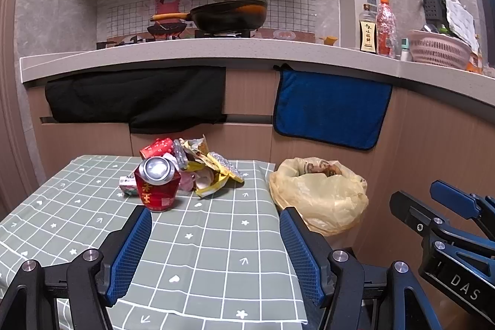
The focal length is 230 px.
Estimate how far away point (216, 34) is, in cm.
79.2
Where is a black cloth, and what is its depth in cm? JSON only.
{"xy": [159, 100], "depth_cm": 63.4}
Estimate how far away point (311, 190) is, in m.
0.452
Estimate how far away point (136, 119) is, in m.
0.663
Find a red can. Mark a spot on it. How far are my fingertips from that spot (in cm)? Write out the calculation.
Where the fingertips would meet: at (214, 208), depth ≈ 13.1 cm
Red can: at (157, 176), depth ≈ 39.9 cm
Forward = object depth - fingertip depth = 39.9 - 13.1 = 26.8 cm
Right of the fingertips ≈ -10.3 cm
Down from the fingertips ≈ 1.5 cm
Total distance = √(forward² + right² + down²) = √(26.8² + (-10.3)² + 1.5²) = 28.8 cm
